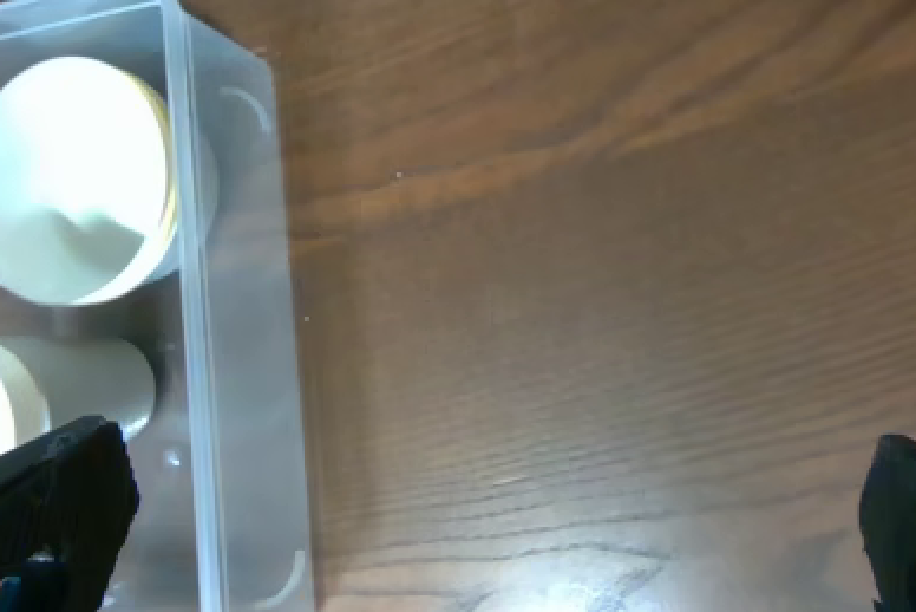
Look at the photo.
left or right to line up w/ the container near x=213, y=570? Answer: Left
How much more must the gripper move forward for its fingers to be level with the container near x=213, y=570? Answer: About 13.7 centimetres
How far vertically does the container near x=213, y=570 sit from the gripper's forward line, in the gripper's own frame? Answer: 17.8 centimetres down
